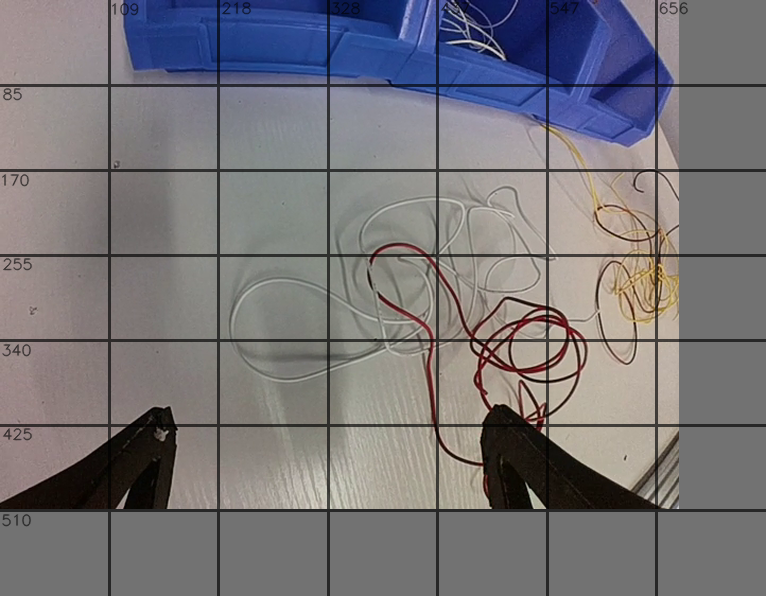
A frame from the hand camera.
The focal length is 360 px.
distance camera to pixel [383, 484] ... 0.160 metres.
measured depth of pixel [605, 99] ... 0.300 metres.
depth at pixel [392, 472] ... 0.163 metres.
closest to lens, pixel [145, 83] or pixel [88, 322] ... Pixel [88, 322].
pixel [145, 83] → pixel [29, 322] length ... 0.152 metres.
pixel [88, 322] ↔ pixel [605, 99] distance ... 0.497 metres.
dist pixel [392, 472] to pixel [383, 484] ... 0.008 metres.
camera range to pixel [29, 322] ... 0.133 metres.
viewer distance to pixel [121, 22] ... 0.192 metres.
